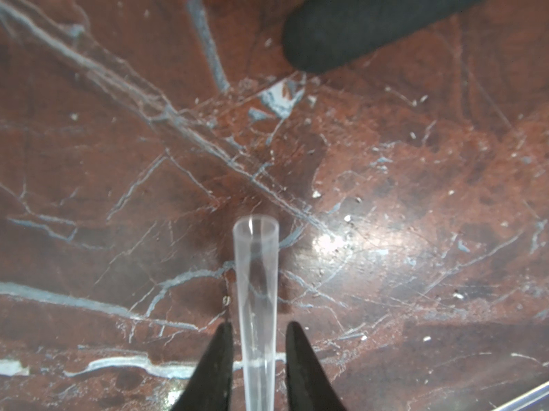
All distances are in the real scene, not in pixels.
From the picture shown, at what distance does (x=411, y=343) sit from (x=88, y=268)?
150 mm

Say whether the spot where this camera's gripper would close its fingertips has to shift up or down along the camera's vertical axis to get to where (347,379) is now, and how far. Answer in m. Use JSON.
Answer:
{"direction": "down", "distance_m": 0.035}

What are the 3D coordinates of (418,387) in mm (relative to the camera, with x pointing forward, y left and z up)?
(130, -77, -92)

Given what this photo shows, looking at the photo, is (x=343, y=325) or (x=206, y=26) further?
(x=343, y=325)

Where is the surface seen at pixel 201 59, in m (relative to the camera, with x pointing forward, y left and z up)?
(0.066, 0.021, 0.040)

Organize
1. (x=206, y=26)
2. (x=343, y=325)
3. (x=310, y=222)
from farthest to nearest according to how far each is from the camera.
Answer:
(x=343, y=325)
(x=310, y=222)
(x=206, y=26)

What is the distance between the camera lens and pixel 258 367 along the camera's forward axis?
114 millimetres

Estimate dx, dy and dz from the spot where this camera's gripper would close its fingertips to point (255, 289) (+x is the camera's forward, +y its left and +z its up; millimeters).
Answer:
(2, 2, 17)

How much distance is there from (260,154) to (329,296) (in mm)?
64

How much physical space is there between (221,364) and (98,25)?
0.328 ft

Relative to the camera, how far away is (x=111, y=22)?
0.06 metres

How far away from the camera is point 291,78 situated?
0.07m

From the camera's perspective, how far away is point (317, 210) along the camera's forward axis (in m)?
0.09

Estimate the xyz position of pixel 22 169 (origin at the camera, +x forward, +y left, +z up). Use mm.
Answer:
(73, 86, 12)

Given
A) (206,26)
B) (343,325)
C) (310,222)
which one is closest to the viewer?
(206,26)

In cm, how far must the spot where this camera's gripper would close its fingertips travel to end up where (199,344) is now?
3.5

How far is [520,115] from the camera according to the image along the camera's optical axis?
79mm

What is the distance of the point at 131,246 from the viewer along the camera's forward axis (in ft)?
0.28

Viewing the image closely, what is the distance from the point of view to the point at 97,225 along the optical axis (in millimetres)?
83

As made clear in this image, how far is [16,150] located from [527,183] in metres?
0.18

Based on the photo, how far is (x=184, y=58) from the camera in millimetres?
65

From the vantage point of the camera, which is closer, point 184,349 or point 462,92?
point 462,92

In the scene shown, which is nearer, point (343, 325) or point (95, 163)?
point (95, 163)

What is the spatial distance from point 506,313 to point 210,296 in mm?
134

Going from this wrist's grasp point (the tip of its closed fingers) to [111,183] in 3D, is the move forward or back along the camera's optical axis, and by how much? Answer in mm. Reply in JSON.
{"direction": "back", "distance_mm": 18}

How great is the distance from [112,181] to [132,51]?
39 millimetres

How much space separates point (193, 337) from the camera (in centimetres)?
10.7
